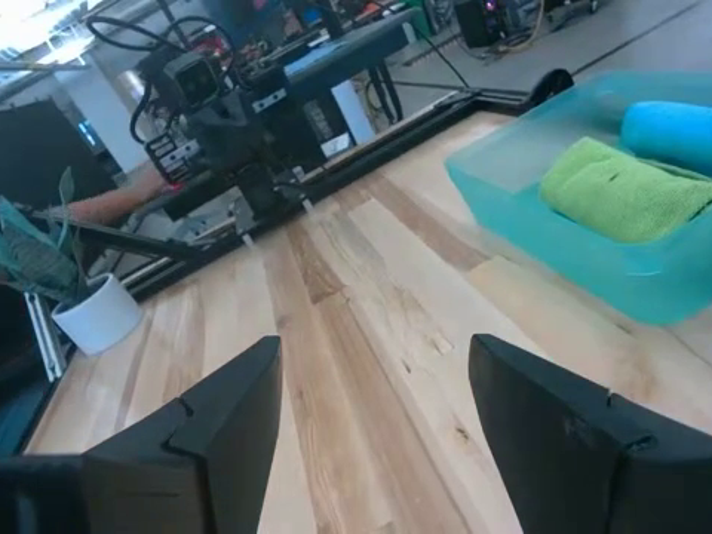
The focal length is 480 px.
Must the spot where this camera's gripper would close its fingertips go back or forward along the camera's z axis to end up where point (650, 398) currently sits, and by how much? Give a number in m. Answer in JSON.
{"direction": "forward", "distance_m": 0.148}

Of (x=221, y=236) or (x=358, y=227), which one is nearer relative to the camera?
(x=358, y=227)

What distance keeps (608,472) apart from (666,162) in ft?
1.366

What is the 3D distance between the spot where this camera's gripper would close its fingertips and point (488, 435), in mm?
29

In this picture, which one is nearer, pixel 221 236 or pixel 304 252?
pixel 304 252

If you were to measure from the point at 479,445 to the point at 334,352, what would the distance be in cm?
16.4

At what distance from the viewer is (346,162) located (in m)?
0.781

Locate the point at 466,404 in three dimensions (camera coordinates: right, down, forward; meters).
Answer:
(0.068, 0.085, 0.305)

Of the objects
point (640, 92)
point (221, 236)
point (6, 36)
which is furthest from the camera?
point (6, 36)

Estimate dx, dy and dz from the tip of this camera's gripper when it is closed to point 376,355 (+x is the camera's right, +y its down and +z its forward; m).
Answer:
(0.011, 0.050, 0.274)

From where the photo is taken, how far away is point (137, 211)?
1016 mm

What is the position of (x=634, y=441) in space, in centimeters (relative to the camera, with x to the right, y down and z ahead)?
(3.5, 2.2, 6.3)

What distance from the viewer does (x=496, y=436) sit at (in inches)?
3.73

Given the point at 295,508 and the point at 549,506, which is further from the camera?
the point at 295,508

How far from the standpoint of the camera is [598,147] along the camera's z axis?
0.402 m

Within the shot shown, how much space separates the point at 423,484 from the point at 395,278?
22.6cm

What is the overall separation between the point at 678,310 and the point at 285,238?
495 millimetres

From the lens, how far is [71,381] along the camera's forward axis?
61.0 cm

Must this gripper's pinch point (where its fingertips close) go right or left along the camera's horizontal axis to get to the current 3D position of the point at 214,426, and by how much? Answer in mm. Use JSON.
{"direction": "left", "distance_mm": 23}

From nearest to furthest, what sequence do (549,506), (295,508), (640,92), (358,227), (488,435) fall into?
(549,506) < (488,435) < (295,508) < (640,92) < (358,227)

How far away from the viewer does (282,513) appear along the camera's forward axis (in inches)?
11.60

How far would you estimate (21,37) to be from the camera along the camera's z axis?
3.377m

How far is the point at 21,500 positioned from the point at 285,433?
33.8 centimetres

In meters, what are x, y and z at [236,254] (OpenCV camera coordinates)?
(-0.181, -0.019, 0.724)

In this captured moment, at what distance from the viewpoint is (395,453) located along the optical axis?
0.298 metres

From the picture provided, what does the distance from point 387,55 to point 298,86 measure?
0.743ft

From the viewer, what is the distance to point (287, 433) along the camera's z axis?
353 mm
